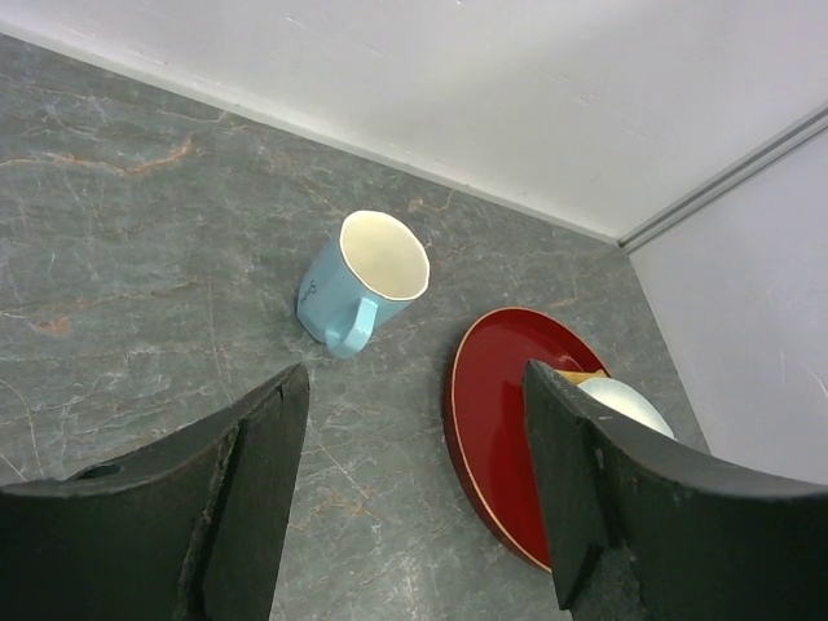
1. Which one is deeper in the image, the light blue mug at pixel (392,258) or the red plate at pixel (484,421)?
the red plate
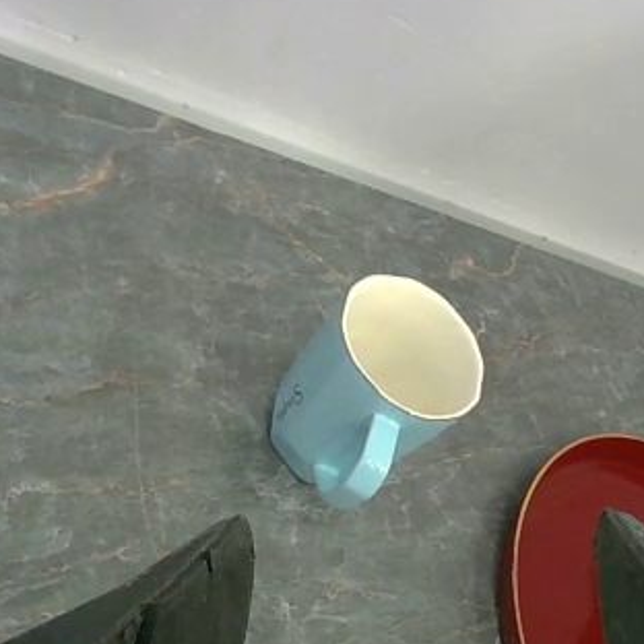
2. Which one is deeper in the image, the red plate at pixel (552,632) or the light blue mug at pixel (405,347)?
the red plate
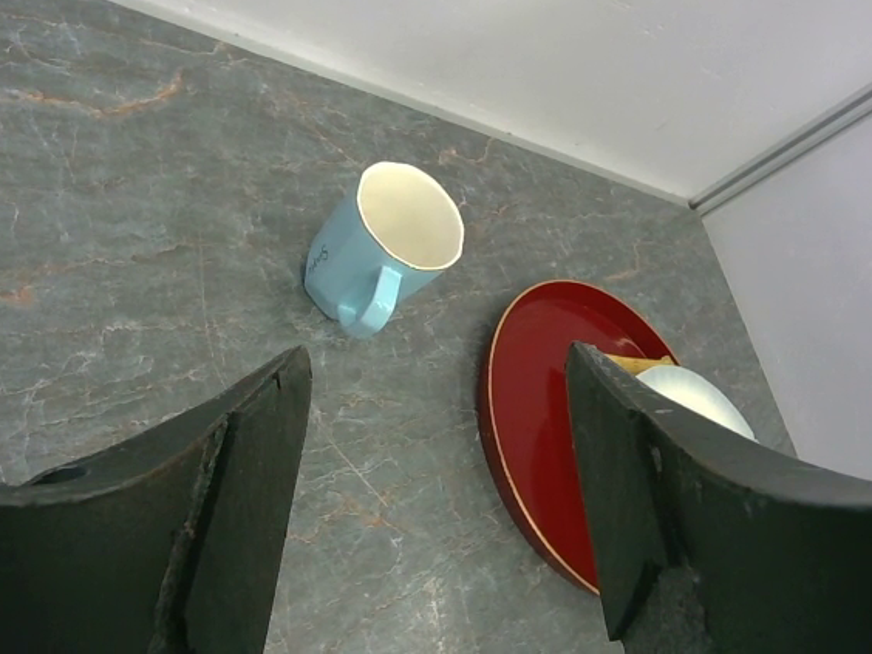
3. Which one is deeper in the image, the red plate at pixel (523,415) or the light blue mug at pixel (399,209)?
the red plate
